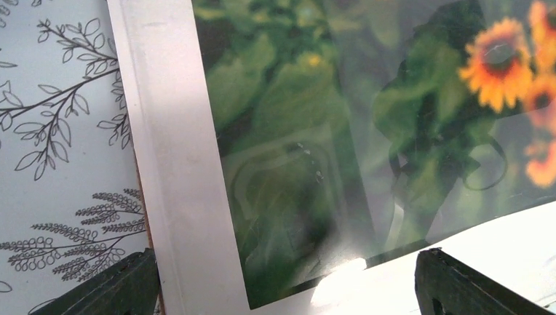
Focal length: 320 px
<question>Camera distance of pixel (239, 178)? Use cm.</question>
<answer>11 centimetres.</answer>
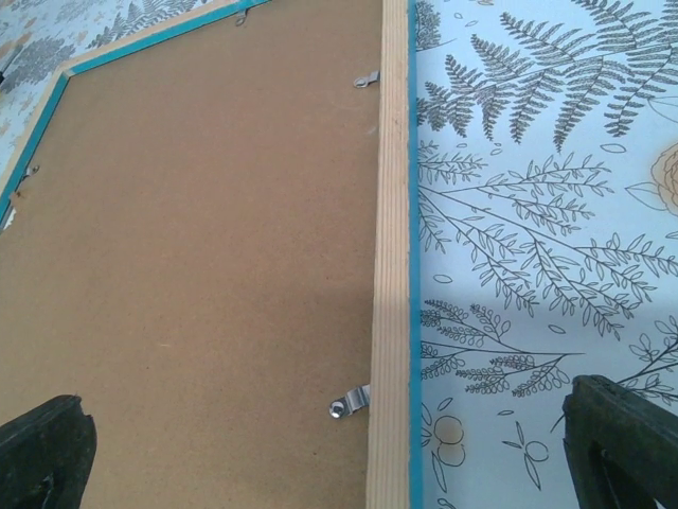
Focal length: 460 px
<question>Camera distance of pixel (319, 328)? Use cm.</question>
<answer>20 centimetres.</answer>
